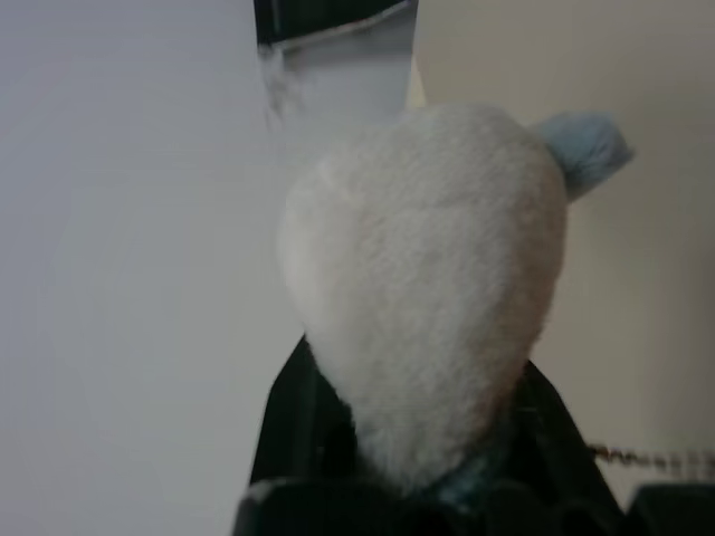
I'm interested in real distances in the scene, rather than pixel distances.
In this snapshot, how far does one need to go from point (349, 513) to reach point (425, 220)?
3.7 cm

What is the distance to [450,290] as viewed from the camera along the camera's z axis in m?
0.057

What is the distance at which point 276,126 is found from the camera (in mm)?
785

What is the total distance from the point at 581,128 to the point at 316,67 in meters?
0.802

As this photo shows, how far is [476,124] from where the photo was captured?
65 millimetres

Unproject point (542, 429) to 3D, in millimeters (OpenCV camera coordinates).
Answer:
(24, 21, 58)

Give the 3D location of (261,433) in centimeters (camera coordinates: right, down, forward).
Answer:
(-1.2, 2.1, 5.7)

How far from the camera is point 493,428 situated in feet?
0.191

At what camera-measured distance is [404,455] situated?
0.186 feet

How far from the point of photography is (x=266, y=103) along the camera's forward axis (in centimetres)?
78.1

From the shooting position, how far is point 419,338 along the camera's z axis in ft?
0.188

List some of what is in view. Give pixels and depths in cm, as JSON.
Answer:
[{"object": "pale plush ball", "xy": [423, 290], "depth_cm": 5.7}]

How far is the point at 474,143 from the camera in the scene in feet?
0.204

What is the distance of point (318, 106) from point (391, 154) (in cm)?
78.6
